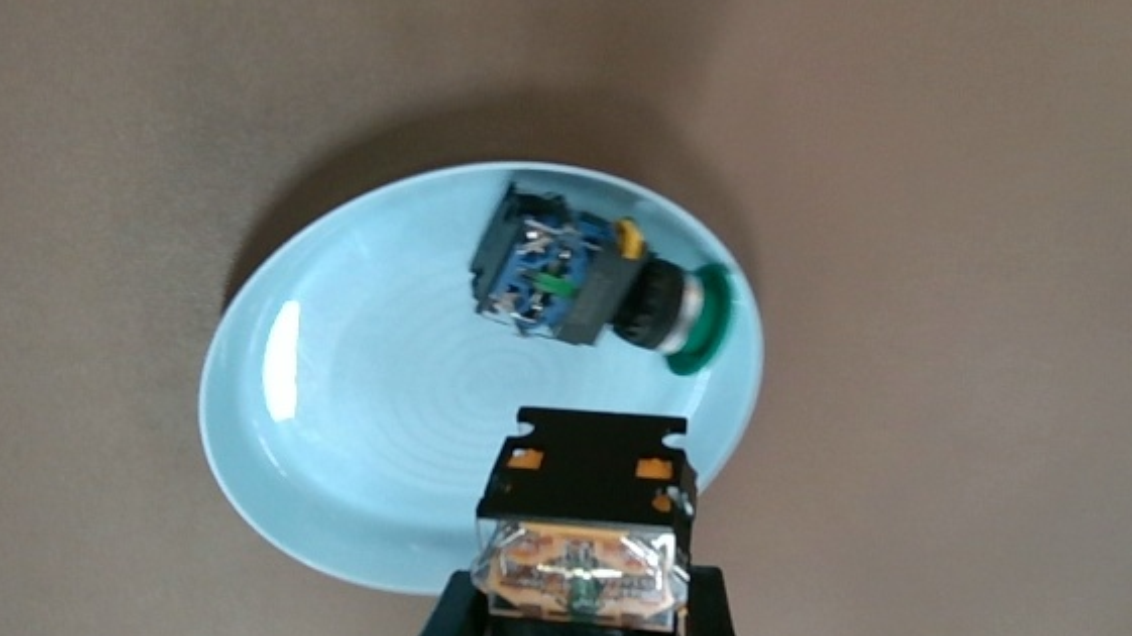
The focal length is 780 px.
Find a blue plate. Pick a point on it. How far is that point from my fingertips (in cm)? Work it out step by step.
Where the fingertips would meet: at (586, 611), depth ≈ 16.4 cm
Blue plate: at (362, 398), depth ≈ 26.4 cm
Forward = object depth - fingertip depth = 26.4 - 16.4 = 10.0 cm
Right of the fingertips ≈ -8.2 cm
Down from the fingertips ≈ -3.4 cm
Total distance = sqrt(forward^2 + right^2 + down^2) = sqrt(10.0^2 + (-8.2)^2 + (-3.4)^2) = 13.4 cm
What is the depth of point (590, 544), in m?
0.13
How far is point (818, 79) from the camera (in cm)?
24.5
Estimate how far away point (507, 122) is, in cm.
22.6
